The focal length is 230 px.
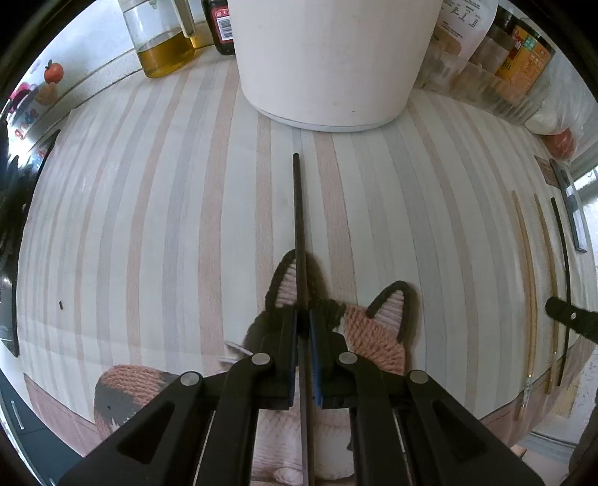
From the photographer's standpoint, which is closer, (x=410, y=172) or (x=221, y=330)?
(x=221, y=330)

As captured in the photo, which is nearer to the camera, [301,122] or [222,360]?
[222,360]

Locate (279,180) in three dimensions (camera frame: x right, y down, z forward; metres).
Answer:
(-0.015, -0.051, 0.152)

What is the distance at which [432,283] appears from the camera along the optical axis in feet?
0.454

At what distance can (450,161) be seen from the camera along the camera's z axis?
0.162 m

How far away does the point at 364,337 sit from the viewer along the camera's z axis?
13.1cm

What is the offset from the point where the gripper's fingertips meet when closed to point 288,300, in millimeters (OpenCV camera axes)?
(-8, -8, 5)

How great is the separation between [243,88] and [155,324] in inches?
7.96

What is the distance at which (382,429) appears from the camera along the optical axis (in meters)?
0.042

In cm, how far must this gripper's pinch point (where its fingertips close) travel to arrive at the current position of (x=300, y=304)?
0.6

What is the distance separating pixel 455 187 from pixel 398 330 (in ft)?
0.416

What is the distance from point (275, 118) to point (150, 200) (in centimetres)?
11.8

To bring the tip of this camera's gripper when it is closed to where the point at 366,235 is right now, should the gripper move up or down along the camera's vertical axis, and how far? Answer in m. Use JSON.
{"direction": "up", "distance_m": 0.048}

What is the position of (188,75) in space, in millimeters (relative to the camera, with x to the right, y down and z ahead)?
(-134, -212, 183)

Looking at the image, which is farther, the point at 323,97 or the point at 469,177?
the point at 469,177

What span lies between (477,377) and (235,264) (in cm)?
20.4

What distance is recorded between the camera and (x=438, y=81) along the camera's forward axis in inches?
6.75

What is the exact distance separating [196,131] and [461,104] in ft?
0.980

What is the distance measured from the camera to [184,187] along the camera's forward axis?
150 millimetres

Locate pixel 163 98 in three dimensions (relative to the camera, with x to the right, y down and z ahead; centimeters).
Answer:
(-15.4, -17.4, 17.5)

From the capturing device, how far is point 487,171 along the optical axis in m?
0.163

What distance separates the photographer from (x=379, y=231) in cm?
14.5

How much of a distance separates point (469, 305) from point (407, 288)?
5.9cm

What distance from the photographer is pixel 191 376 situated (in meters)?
0.061

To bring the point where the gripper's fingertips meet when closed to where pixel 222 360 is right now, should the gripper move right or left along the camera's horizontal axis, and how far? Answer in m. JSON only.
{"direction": "left", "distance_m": 0.049}
